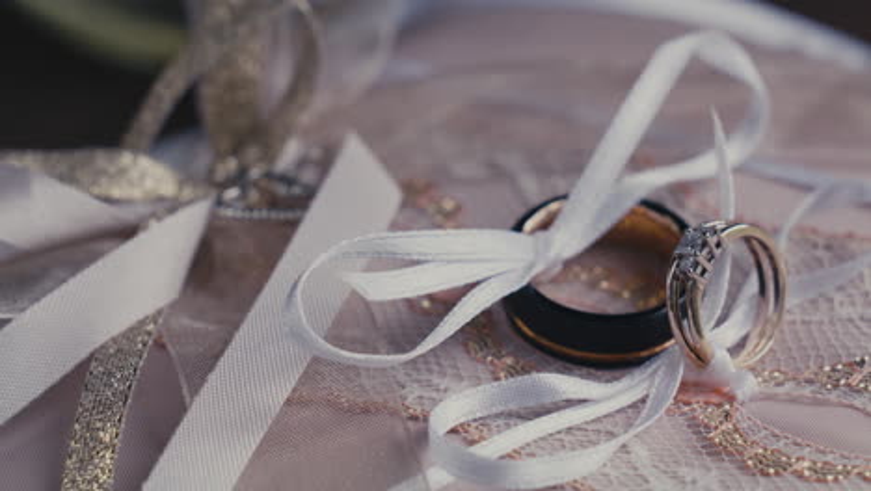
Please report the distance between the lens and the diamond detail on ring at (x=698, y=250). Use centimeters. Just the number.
17.5

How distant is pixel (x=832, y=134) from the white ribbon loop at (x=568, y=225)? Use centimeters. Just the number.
6.7

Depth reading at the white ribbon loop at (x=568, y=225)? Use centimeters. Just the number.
19.4

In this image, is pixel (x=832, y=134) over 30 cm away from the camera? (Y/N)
N

